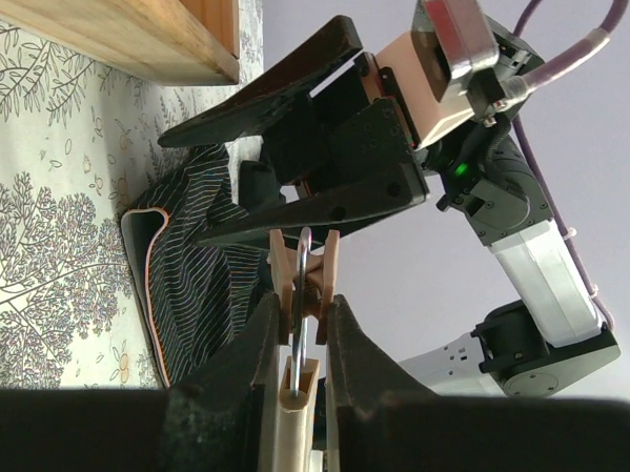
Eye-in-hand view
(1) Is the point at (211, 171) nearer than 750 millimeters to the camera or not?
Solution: Yes
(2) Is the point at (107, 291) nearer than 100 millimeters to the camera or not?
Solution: No
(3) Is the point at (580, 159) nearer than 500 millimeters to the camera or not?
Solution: No
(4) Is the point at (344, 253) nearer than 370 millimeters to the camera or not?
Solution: No
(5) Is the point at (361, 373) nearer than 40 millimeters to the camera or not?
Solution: No
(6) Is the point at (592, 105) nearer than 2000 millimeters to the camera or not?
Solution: Yes
